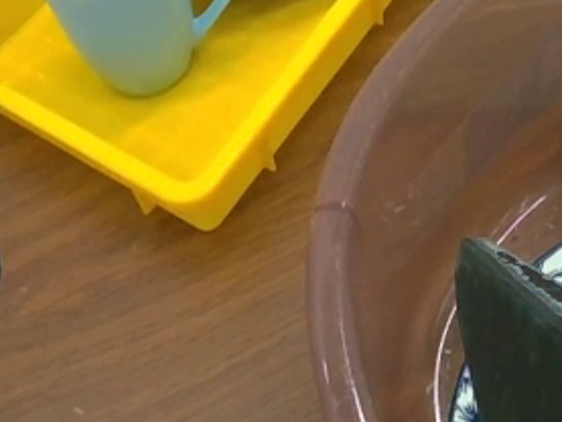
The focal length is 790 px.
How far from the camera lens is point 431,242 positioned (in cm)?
36.8

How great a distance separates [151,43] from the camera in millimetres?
450

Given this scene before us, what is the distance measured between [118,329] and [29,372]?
0.050m

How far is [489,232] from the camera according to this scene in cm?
41.5

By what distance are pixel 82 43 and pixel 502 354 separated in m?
0.378

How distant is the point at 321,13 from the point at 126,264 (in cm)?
20.7

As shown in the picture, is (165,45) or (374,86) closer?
(374,86)

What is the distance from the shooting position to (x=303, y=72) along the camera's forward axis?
0.419 meters

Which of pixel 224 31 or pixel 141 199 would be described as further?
pixel 224 31

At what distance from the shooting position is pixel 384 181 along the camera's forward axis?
0.973 ft

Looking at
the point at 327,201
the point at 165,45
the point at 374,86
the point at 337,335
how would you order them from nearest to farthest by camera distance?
the point at 337,335 → the point at 327,201 → the point at 374,86 → the point at 165,45

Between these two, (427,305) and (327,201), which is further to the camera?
(427,305)

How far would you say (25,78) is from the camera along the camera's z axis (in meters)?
0.516

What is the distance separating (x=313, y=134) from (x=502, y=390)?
1.156 ft

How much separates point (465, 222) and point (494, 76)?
0.086 meters

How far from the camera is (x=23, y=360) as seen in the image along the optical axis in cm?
42.1

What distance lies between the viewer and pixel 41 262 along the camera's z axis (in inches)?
17.67

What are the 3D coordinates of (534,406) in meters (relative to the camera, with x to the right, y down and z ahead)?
(0.034, 0.026, 0.110)

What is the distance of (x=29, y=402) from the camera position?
0.409 metres

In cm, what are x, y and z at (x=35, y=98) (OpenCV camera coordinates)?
(-15.9, -7.3, 50.5)

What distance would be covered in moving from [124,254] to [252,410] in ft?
0.377

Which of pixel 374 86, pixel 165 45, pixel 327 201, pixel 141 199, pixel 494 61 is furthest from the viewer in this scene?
pixel 165 45

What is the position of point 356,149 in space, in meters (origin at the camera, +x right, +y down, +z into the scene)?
(0.026, -0.022, 0.277)
